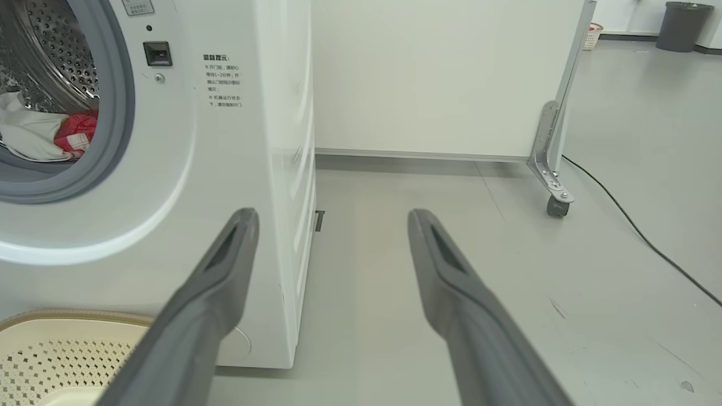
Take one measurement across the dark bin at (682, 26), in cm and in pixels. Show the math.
Actual size ~ 26.4 cm
Opposite edges: (663, 21), (701, 31)
Size in pixels = sqrt((701 - 663)**2 + (31 - 21)**2) = 39 px
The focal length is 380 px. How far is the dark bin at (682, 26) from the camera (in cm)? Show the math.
Depth = focal length * actual size / size in pixels = 380 * 26.4 / 39 = 257.2 cm
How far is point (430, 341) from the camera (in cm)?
61.5
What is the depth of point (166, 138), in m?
0.37
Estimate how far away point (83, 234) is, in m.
0.44
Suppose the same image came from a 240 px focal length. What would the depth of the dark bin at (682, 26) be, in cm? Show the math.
Depth = focal length * actual size / size in pixels = 240 * 26.4 / 39 = 162.5 cm
